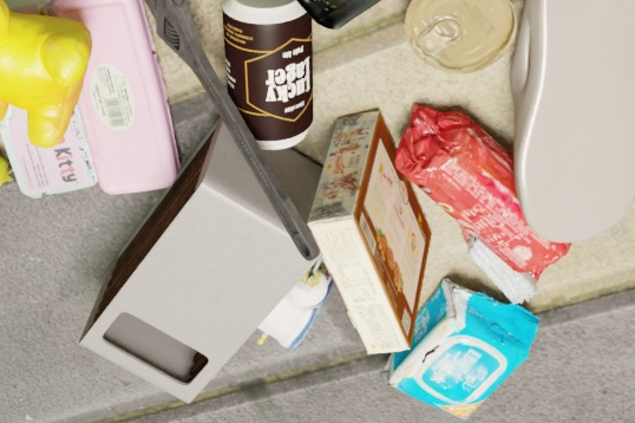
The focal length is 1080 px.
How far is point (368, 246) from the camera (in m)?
0.885
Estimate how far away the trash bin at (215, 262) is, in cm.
96.7
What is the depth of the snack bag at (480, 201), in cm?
90.9
